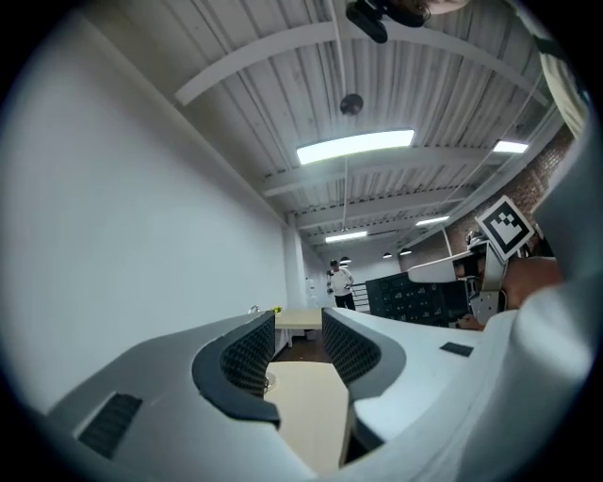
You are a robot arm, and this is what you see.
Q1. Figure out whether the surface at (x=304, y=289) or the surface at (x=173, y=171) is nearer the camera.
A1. The surface at (x=173, y=171)

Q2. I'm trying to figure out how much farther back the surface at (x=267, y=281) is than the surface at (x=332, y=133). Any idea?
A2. 2.1 feet

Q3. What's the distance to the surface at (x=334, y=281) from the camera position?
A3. 10.3 feet

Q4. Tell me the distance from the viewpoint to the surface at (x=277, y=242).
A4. 9.6 feet

